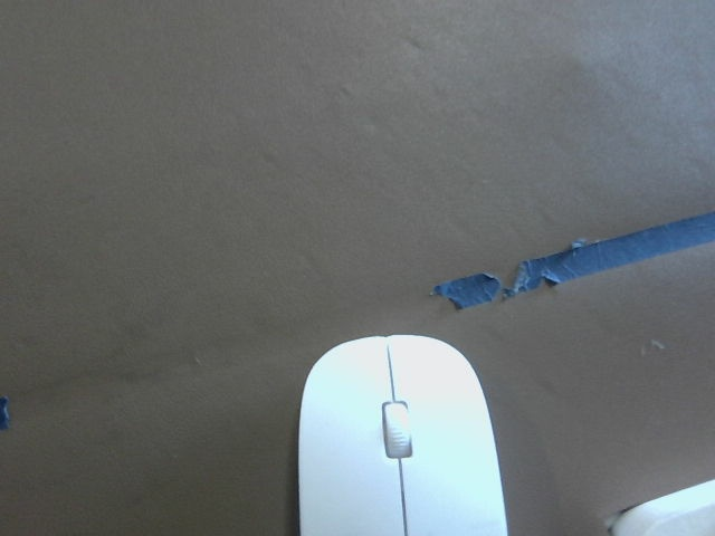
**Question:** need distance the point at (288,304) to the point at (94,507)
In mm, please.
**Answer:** 87 millimetres.

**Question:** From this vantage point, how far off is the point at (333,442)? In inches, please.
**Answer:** 5.7 inches.

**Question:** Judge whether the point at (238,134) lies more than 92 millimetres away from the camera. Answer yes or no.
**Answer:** Yes.

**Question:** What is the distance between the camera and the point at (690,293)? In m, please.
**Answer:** 0.177 metres.

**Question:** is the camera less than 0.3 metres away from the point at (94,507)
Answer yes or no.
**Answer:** Yes.

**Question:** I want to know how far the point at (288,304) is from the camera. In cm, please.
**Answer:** 17.2 centimetres.

